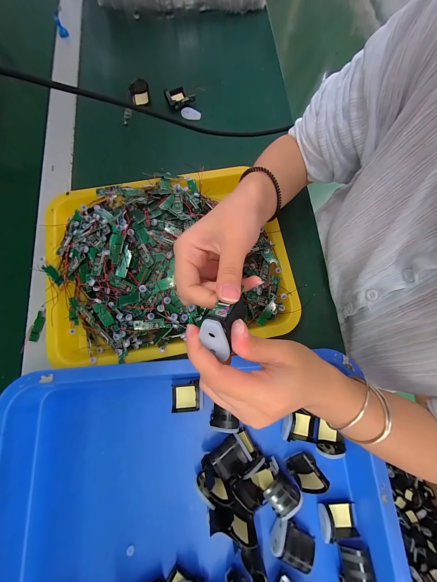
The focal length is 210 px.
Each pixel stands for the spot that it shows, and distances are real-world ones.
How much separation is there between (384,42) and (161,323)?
0.32m

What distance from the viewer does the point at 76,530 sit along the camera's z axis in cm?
25.0

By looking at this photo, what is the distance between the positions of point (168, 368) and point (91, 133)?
44.5 centimetres

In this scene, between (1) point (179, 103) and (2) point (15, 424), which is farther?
(1) point (179, 103)

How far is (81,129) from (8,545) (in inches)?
23.33

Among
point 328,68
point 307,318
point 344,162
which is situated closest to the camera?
point 344,162

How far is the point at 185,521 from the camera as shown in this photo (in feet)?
0.85

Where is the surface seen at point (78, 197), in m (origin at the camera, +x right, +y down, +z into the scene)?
(-0.210, -0.140, 0.319)

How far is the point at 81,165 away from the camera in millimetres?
428

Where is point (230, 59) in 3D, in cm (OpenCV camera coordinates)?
(3.3, -61.9, 56.9)

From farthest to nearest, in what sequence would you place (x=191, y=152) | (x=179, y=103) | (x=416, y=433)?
(x=191, y=152), (x=179, y=103), (x=416, y=433)

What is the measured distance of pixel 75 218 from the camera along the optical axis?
0.986ft

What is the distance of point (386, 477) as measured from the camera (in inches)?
9.14

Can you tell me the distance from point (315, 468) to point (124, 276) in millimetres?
327

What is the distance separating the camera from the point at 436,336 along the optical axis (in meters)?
0.18

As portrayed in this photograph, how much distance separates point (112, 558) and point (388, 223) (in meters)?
0.47

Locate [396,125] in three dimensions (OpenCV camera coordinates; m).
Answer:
(0.151, -0.140, 0.180)

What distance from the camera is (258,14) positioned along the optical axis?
1.540 feet

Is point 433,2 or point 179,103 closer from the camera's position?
point 433,2

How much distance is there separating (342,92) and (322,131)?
0.106 ft

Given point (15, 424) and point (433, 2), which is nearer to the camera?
point (433, 2)

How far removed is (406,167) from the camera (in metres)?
0.18

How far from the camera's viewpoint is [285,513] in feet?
0.77
